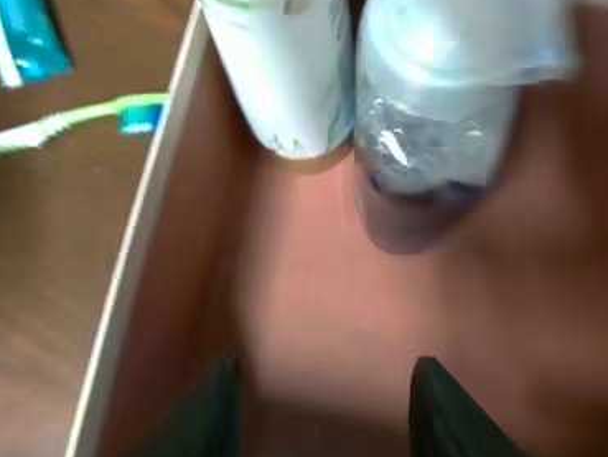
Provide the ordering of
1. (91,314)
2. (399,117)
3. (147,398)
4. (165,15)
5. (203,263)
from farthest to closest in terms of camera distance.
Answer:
1. (165,15)
2. (91,314)
3. (203,263)
4. (147,398)
5. (399,117)

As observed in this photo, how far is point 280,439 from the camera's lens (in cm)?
23.4

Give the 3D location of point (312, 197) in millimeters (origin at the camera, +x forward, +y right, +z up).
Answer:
(254, 4, 15)

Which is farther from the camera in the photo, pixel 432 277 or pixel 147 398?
pixel 432 277

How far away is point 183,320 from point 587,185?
0.626ft

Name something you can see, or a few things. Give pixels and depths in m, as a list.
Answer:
- bottle [442,91]: 0.124 m

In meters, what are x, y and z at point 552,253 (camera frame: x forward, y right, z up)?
(0.238, 0.113, -0.011)

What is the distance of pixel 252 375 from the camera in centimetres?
24.1

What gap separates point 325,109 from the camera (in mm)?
179

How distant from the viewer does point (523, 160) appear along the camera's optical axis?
24.8 centimetres

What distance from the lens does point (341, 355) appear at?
0.238 metres

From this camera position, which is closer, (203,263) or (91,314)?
(203,263)

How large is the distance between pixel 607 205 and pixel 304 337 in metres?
0.151

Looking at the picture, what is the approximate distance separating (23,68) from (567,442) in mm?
312

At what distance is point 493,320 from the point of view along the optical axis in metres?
0.235

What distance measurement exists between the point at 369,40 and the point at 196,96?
79 millimetres

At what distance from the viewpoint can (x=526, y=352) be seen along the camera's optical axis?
231 mm

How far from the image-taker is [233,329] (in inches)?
9.67
